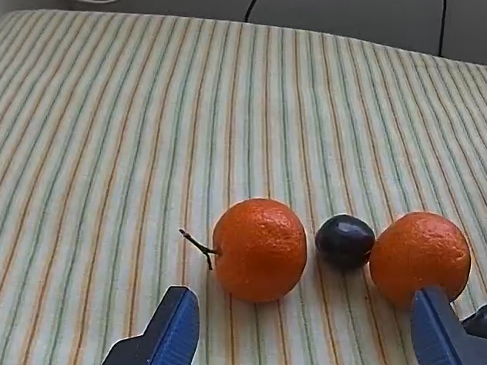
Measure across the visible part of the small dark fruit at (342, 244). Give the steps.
Physical size ≈ 2.1 cm
Endpoints: (333, 266), (354, 217)
Size in the image = √((354 − 333)² + (266 − 217)²) = 53 px
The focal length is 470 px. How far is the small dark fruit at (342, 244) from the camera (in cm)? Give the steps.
Distance from the camera = focal length × physical size / size in the image = 470 × 2.1 / 53 = 18.6 cm
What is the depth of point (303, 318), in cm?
17.2
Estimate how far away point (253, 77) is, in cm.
27.5
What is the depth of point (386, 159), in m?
0.243
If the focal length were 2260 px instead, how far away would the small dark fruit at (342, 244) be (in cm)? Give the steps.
Distance from the camera = focal length × physical size / size in the image = 2260 × 2.1 / 53 = 89.5 cm
